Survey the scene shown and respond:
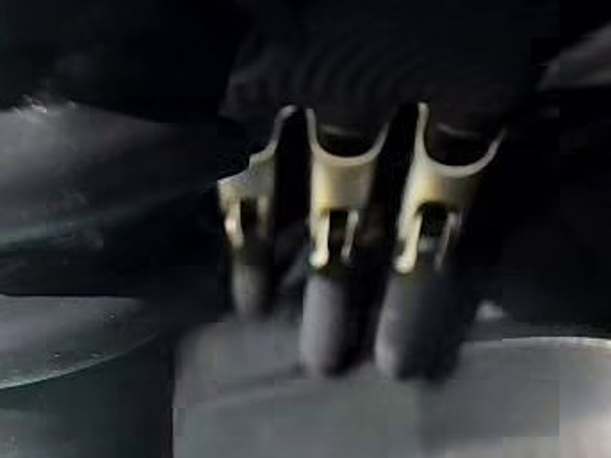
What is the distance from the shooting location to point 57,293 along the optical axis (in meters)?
0.06

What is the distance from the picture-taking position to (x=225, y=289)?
0.424 feet

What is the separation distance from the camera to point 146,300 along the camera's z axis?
0.06 meters

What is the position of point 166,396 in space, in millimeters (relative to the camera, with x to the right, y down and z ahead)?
(-21, 26, 79)

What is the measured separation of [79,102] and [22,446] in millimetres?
45

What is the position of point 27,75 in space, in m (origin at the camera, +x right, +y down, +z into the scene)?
(-0.024, -0.013, 0.048)

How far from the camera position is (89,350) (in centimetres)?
5.9

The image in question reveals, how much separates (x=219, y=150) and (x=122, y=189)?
1.5 centimetres

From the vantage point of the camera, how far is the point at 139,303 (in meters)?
0.06

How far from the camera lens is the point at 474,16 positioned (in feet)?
0.24

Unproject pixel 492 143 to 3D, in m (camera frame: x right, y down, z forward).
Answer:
(0.031, -0.014, 0.097)

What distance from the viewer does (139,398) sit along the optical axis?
72 millimetres

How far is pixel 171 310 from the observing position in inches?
2.66

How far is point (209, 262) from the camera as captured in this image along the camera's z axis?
7.4cm
